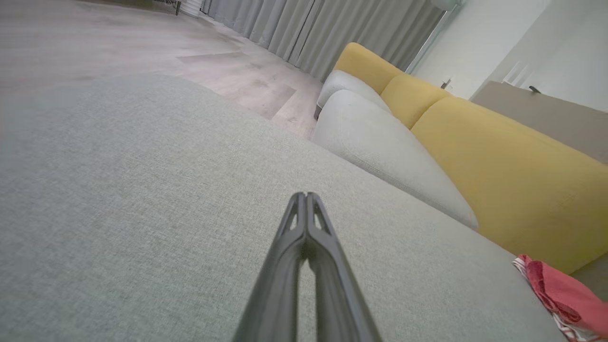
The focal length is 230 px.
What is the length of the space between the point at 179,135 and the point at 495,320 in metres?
0.437

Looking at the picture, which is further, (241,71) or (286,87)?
(286,87)

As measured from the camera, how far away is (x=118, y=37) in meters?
1.256

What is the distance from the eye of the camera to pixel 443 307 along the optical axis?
24.7 cm

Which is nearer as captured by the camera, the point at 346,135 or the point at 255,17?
the point at 346,135

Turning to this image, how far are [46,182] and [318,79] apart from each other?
140.45 inches

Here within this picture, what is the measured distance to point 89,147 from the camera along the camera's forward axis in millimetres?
198

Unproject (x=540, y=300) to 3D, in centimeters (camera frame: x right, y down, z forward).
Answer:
(41.7, 21.1, 38.4)

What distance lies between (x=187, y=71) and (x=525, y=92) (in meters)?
1.935

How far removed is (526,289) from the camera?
1.271 ft

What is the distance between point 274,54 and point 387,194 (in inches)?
135.81

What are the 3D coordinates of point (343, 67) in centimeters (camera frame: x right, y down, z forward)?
(44.5, -128.1, 259.1)

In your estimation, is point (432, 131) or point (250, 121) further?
point (432, 131)

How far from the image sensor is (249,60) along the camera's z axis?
7.499 feet

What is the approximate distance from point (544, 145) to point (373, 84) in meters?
2.076

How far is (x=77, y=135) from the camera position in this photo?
0.203 m

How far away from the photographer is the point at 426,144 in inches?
52.39

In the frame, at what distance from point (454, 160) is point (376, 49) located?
8.900 ft

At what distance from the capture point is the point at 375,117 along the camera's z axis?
3.404 ft

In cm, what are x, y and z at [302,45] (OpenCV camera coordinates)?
(-1.6, -190.1, 321.6)

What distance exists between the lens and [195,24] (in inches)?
93.40

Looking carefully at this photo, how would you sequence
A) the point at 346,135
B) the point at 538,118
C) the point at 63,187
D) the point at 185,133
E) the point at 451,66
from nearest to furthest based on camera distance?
the point at 63,187 → the point at 185,133 → the point at 346,135 → the point at 538,118 → the point at 451,66

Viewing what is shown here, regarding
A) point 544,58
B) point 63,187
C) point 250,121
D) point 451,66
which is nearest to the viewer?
point 63,187
